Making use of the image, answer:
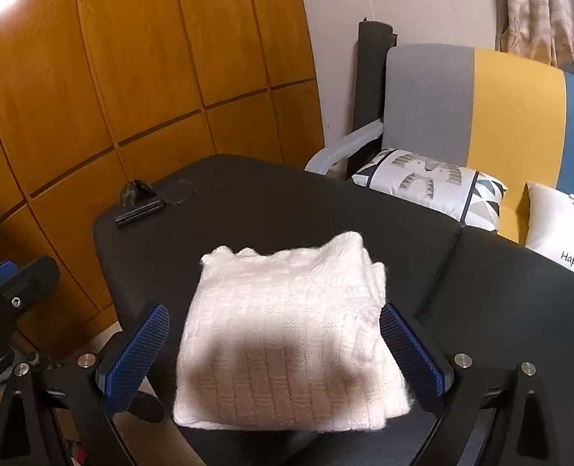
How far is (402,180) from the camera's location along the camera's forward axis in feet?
2.498

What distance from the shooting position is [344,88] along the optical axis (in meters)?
1.326

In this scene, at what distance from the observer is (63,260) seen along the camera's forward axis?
751 millimetres

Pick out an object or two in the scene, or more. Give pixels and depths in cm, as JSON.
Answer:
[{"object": "black padded table", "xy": [277, 199], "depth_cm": 61.8}, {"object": "white knitted garment", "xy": [285, 330], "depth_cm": 24.5}]

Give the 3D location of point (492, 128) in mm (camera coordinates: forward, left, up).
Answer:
(679, -729, 357)

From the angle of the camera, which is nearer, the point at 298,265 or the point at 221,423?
the point at 221,423

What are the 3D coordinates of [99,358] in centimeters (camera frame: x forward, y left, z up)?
(6.5, 6.1, -4.2)

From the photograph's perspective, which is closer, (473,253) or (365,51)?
(473,253)

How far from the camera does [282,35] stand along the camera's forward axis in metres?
1.099

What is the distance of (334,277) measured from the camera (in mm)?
282

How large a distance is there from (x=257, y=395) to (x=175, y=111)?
101.8 cm

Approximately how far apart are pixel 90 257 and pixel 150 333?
3.407 ft

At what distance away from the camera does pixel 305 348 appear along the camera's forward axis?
0.750 ft

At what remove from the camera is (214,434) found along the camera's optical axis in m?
0.227

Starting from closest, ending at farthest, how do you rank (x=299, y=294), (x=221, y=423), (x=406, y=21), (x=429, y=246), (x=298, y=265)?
(x=221, y=423) → (x=299, y=294) → (x=298, y=265) → (x=429, y=246) → (x=406, y=21)

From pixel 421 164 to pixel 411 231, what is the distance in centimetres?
46.8

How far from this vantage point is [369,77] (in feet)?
3.278

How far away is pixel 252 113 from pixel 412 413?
1265mm
